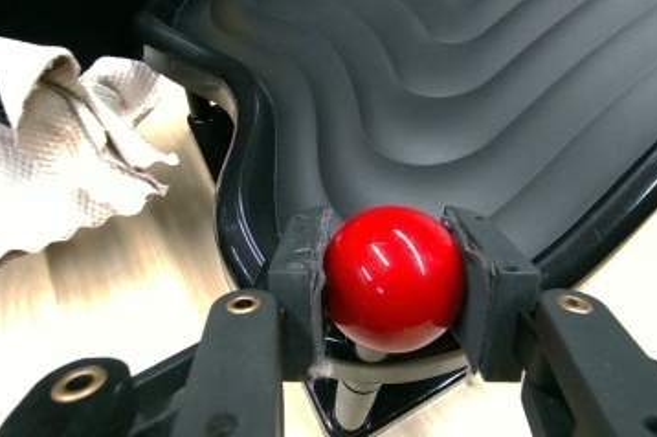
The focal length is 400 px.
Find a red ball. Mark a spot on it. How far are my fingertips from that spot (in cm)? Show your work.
Where the fingertips would meet: pixel (383, 239), depth ≈ 11.2 cm
Red ball: pixel (395, 276), depth ≈ 8.1 cm
Ahead = object depth - fingertip depth = 8.1 - 11.2 = -3.1 cm
Right of the fingertips ≈ 0.0 cm
Down from the fingertips ≈ 0.6 cm
Distance = √(ahead² + right² + down²) = √((-3.1)² + 0.0² + 0.6²) = 3.2 cm
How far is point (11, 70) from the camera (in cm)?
15.9
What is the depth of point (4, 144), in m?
0.181
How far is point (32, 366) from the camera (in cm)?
20.2
